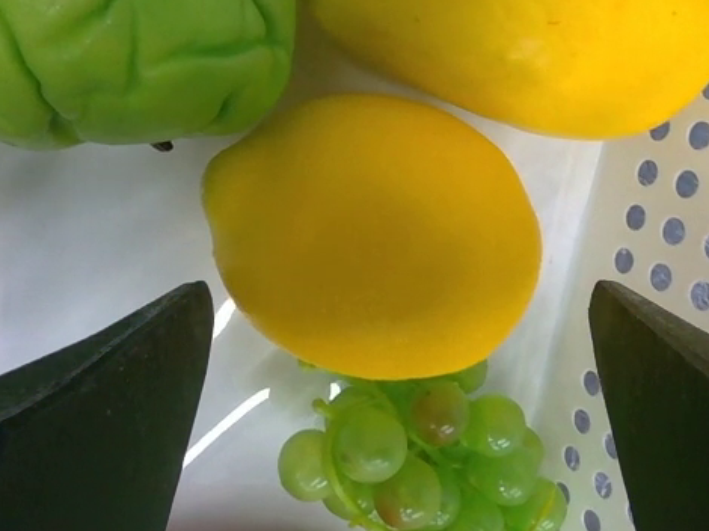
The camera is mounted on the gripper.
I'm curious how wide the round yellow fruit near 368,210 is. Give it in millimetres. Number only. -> 74
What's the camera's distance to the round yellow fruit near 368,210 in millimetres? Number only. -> 131
